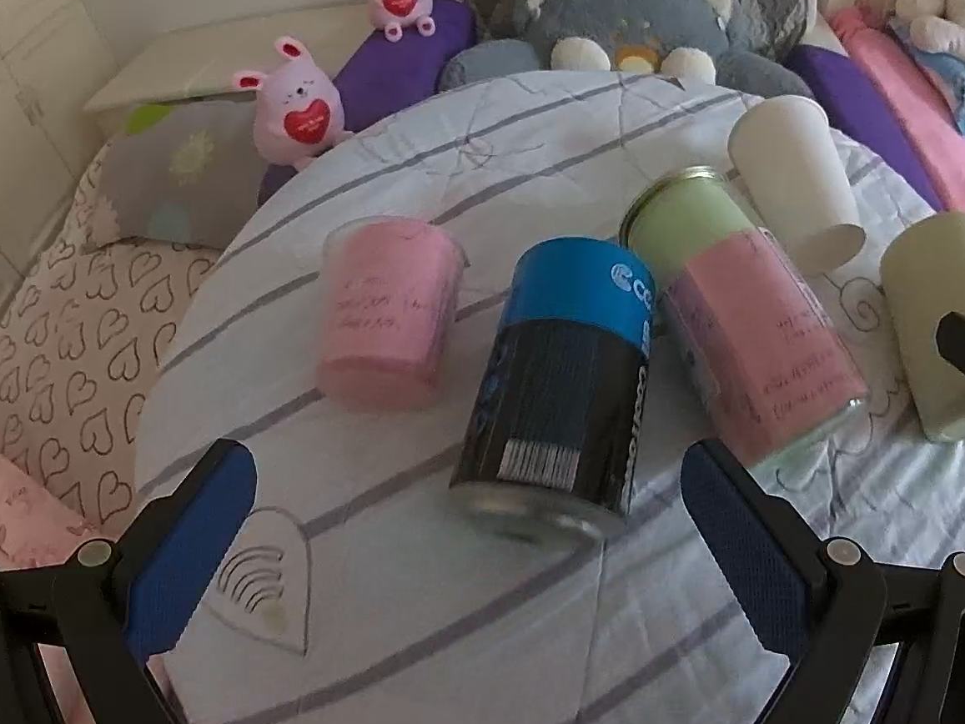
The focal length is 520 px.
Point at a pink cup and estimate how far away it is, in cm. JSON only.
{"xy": [390, 271], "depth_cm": 21.1}
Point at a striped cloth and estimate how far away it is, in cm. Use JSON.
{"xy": [575, 689], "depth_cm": 15.1}
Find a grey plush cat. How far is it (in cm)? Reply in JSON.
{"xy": [585, 7], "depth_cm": 73.1}
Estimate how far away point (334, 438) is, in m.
0.226
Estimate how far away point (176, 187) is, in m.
0.900
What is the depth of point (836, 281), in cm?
24.6
